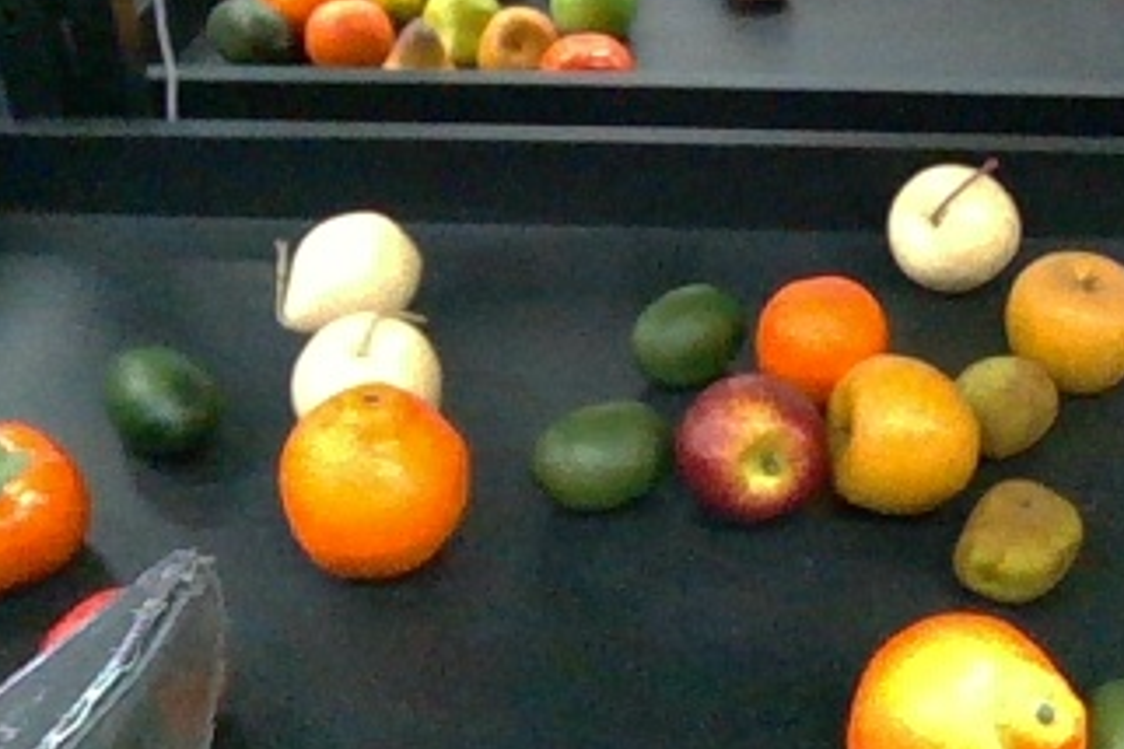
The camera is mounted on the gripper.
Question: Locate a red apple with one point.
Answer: (x=751, y=442)

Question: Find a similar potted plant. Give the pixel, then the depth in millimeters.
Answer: I can't answer that: there isn't a similar potted plant in the photo.

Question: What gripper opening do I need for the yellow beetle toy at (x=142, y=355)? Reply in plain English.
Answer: I can't spot any yellow beetle toy.

